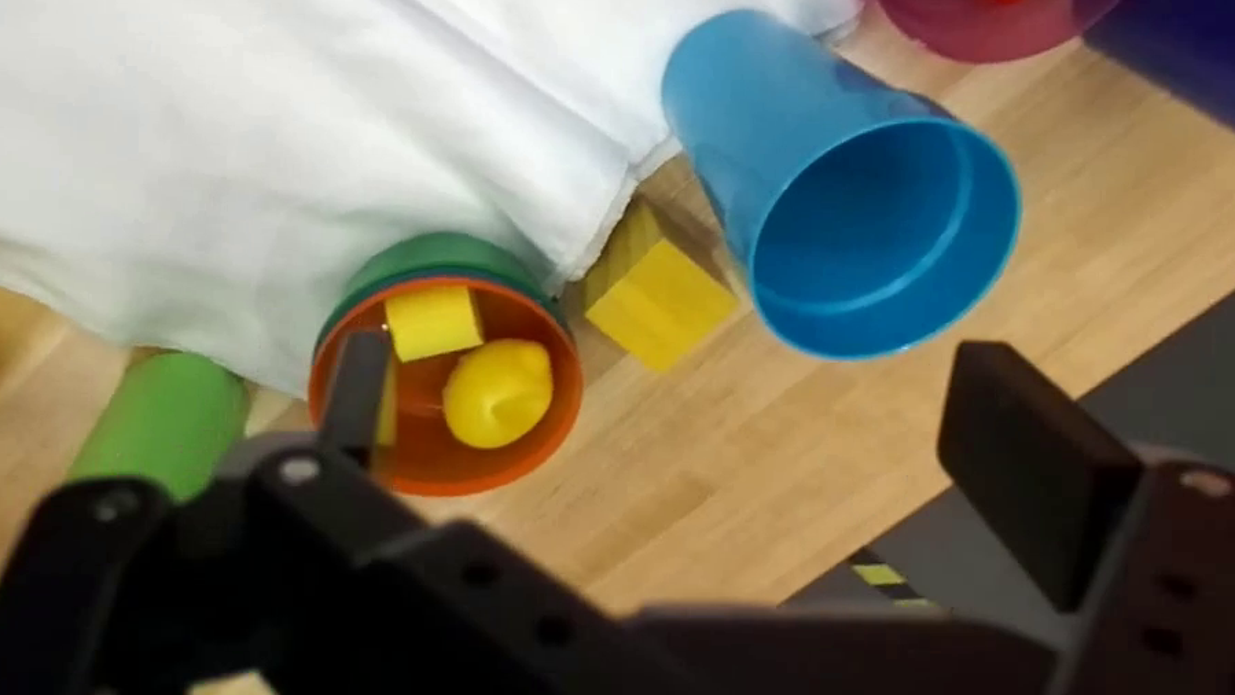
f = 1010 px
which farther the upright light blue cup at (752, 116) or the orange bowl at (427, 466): the orange bowl
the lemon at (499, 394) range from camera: 45.1 centimetres
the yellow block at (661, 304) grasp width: 6.0 centimetres
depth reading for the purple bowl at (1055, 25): 40.2 centimetres
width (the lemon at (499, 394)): 5.0 centimetres
